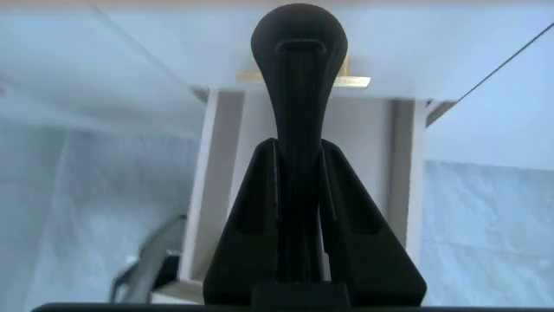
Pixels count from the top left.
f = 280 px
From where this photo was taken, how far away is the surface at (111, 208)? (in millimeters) 1113 mm.
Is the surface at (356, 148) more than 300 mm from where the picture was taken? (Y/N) Y.
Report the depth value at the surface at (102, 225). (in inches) 43.7 in.
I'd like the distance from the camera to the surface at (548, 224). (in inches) 30.8 in.
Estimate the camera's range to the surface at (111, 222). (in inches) 43.5 in.
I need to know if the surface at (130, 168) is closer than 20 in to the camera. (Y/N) N.
